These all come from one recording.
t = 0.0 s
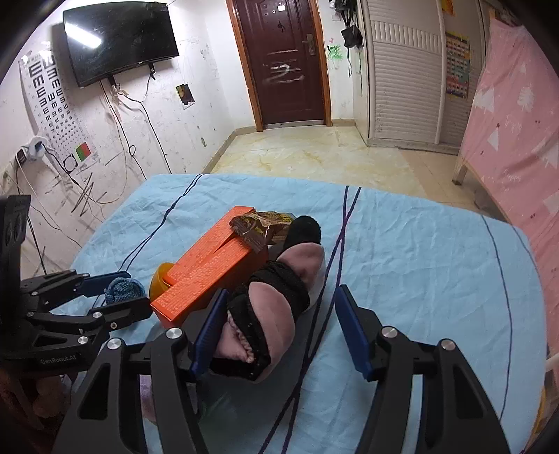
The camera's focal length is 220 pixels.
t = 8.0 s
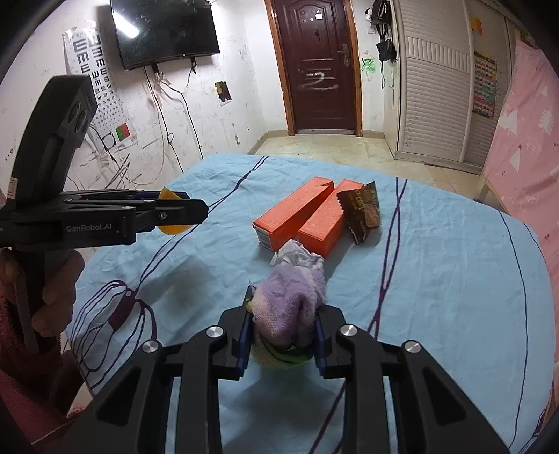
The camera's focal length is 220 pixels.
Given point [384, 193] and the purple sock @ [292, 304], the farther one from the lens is point [384, 193].
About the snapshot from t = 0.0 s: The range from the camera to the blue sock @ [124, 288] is 0.141 m.
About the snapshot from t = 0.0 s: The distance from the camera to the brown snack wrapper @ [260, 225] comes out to 0.152 m.
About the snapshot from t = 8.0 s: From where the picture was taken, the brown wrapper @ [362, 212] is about 0.175 m away.
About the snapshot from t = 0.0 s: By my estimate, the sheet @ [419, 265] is 0.144 m from the camera.
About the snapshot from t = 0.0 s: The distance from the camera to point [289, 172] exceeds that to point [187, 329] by 1.564 m.
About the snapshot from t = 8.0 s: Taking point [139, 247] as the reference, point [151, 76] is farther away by 0.542 m.
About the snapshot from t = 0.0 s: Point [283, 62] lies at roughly 1.740 m from the camera.
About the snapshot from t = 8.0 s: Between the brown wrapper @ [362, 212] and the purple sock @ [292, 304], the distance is 0.121 m.
